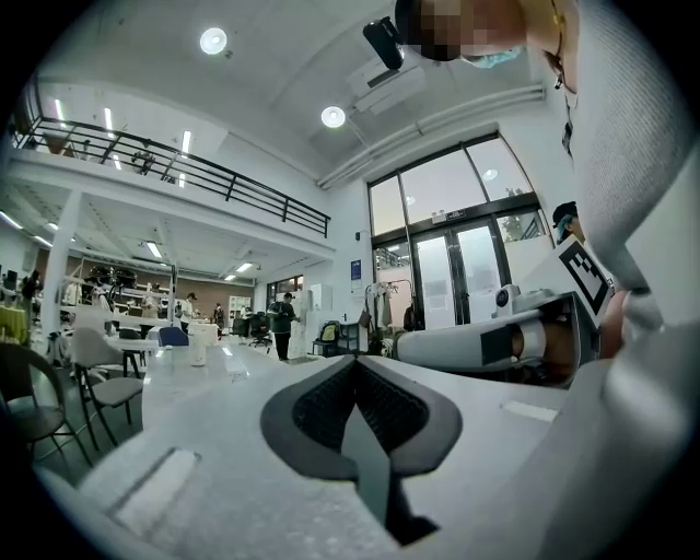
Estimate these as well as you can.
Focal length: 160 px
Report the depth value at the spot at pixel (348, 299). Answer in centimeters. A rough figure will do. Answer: 390
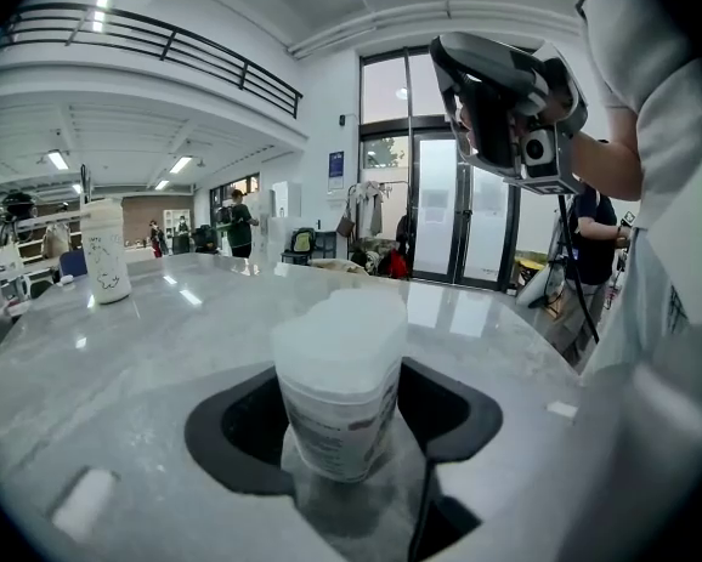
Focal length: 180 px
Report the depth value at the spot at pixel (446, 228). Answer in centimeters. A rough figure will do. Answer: 270
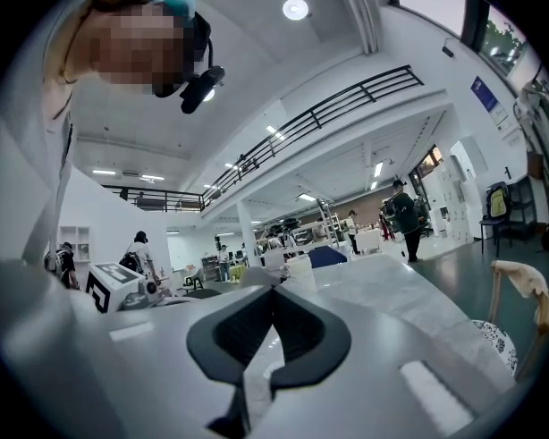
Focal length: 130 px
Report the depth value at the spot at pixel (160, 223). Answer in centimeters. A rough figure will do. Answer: 270
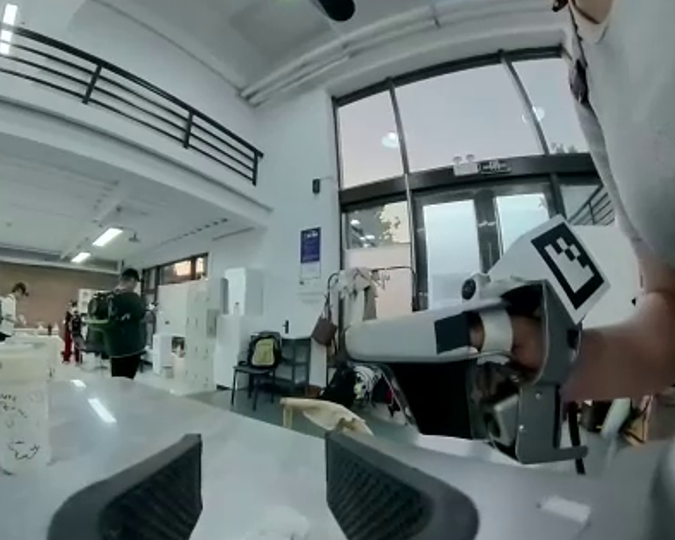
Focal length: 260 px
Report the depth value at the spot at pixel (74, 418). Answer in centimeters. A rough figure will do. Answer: 29
